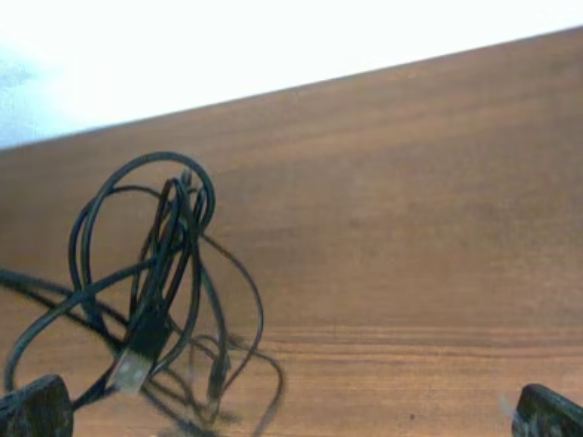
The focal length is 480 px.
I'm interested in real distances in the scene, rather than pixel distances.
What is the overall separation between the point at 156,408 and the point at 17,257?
0.368 meters

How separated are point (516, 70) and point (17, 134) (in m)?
0.828

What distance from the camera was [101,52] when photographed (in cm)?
71.0

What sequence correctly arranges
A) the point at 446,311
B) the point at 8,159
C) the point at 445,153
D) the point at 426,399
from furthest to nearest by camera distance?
the point at 8,159 > the point at 445,153 > the point at 446,311 > the point at 426,399

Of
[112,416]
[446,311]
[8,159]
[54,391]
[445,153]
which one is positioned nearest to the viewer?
[54,391]

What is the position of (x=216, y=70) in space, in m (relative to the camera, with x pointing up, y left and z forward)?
(0.218, 0.111, 0.718)

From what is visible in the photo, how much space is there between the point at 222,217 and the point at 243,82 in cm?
23.4

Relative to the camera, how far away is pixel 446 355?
432mm

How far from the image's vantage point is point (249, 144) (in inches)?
26.83

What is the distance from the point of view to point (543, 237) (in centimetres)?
46.4

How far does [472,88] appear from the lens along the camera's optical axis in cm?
60.2

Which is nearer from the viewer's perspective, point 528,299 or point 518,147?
point 528,299

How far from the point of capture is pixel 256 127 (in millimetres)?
696

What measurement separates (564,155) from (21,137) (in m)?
0.874

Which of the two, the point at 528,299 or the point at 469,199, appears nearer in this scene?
the point at 528,299

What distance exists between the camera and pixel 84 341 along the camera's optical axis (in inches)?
22.92

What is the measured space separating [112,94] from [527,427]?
0.800m

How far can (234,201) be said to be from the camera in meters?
0.628

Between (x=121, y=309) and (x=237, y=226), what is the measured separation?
6.84 inches

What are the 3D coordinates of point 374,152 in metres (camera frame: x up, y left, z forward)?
(0.081, -0.102, 0.596)

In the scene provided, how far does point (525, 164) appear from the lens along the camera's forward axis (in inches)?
20.30

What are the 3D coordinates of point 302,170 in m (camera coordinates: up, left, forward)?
(0.062, -0.014, 0.619)

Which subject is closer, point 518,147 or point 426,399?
point 426,399
